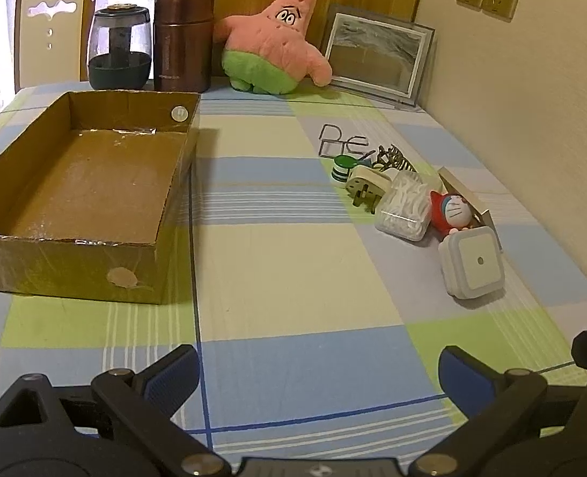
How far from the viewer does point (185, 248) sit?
382 mm

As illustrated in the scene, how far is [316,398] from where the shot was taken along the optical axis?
27.2 centimetres

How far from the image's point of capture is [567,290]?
394 millimetres

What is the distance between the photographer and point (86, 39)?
1087 millimetres

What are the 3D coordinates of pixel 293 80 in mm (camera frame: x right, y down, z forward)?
(-3, -291, 698)

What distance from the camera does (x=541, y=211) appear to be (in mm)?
505

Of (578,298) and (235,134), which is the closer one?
(578,298)

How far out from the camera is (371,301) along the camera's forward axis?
354 millimetres

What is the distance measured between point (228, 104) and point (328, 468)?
680mm

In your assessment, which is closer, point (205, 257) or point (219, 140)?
point (205, 257)

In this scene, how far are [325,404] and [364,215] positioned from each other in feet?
0.802

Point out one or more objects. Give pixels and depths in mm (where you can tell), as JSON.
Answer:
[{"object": "empty cardboard box", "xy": [79, 191], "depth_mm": 427}, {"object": "chair", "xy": [55, 27], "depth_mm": 1068}, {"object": "pink star plush", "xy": [278, 41], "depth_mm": 646}, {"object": "clear plastic case", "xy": [404, 207]}, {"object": "white square night light", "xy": [474, 263], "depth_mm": 352}, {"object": "dark-based jar", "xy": [119, 49], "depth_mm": 628}]

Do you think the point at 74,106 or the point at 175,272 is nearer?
the point at 175,272

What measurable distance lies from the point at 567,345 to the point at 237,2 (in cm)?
78.3

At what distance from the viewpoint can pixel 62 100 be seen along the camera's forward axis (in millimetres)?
491

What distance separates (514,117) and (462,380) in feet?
1.865

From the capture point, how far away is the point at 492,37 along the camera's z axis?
558mm

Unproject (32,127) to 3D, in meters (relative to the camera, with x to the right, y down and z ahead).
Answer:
(-0.331, -0.141, 0.414)
